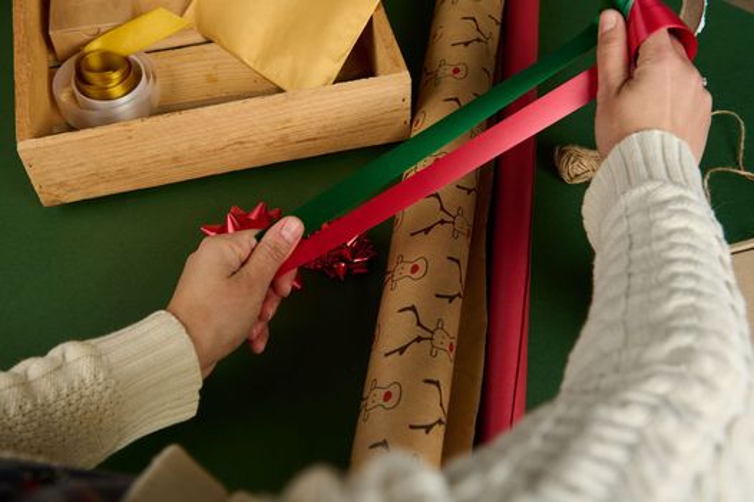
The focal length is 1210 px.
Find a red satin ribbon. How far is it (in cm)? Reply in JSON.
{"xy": [450, 167], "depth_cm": 108.6}
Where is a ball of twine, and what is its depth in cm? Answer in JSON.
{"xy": [576, 162], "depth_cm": 118.0}
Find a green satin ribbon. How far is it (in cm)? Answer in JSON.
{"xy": [436, 135], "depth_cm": 110.4}
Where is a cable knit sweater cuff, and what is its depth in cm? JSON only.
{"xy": [152, 375], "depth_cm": 101.0}
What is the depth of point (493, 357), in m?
1.094
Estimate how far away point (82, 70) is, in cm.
120.5
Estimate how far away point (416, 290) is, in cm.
109.2
